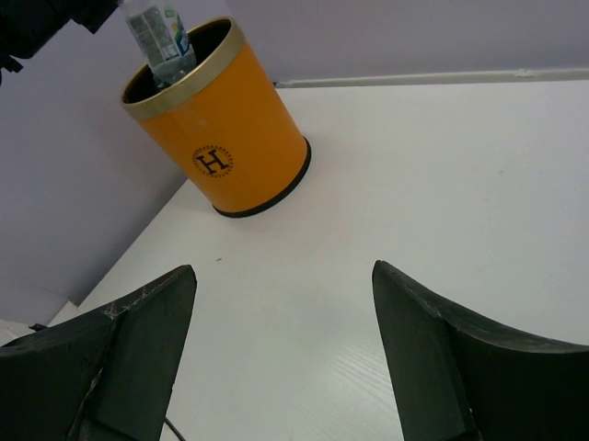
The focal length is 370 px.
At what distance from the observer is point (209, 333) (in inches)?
21.29

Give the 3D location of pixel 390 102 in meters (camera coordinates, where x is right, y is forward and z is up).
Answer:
(0.177, 0.680, 0.227)

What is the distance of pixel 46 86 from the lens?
646 mm

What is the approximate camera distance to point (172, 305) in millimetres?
121

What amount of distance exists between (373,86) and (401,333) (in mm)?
713

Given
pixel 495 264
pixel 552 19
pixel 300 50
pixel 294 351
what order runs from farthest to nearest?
pixel 300 50 > pixel 552 19 > pixel 294 351 > pixel 495 264

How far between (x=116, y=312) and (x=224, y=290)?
49.9 centimetres

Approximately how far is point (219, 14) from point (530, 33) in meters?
0.65

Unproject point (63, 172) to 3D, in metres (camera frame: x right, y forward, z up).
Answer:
(-0.450, 0.698, 0.099)

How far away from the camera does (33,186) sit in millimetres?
669

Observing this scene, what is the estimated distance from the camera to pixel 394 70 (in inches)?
29.52

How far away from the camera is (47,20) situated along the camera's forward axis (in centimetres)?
37.2

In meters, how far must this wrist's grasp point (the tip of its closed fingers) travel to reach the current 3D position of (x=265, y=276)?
0.42

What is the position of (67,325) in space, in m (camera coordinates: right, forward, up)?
(-0.055, 0.086, -0.024)

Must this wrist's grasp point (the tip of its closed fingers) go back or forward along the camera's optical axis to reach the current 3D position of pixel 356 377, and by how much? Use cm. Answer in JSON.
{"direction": "forward", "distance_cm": 25.9}

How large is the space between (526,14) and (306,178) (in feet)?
1.36

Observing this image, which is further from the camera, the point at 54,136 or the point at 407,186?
the point at 54,136

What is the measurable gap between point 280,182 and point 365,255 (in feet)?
0.72

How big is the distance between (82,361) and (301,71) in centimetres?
94.8

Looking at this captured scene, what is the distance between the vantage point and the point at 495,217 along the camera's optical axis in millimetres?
448

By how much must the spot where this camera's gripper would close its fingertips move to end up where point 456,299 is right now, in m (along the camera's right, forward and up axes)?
(0.187, 0.261, -0.068)

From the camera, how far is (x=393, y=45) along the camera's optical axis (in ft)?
2.31

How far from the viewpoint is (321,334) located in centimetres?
45.9

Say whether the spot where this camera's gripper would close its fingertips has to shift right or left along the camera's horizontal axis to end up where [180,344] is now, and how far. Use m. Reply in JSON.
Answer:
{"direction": "left", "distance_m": 0.036}

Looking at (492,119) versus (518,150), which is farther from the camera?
(492,119)

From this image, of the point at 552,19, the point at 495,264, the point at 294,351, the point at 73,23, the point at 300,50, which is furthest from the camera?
the point at 300,50

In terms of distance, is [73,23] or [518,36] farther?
[73,23]
